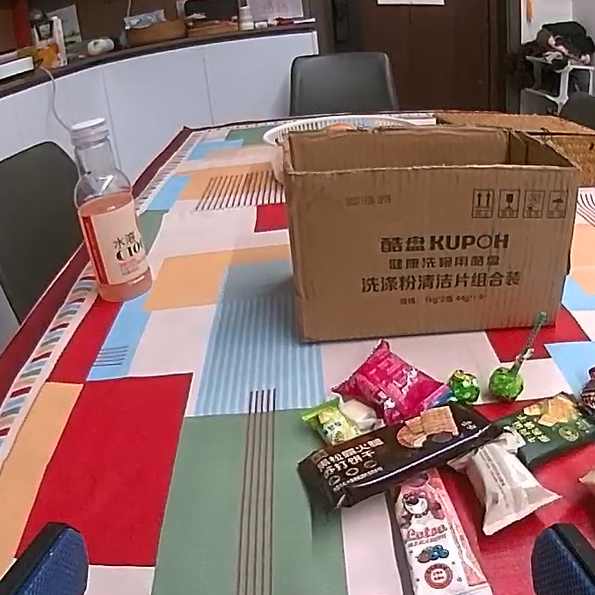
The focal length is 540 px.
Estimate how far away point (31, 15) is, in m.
1.823
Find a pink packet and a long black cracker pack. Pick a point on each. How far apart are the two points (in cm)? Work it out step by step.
Pink packet: at (390, 382), depth ≈ 36.9 cm
Long black cracker pack: at (386, 457), depth ≈ 31.7 cm
Difference across the image ≈ 4.5 cm
Depth difference = 36.9 - 31.7 = 5.2 cm
Total distance = √(difference across the image² + depth difference²) = √(4.5² + 5.2²) = 6.9 cm
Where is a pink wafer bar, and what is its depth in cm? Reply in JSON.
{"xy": [438, 549], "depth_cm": 27.4}
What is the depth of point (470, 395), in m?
0.370
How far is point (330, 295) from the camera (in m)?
0.425
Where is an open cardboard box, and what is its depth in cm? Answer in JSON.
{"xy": [430, 233], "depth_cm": 39.2}
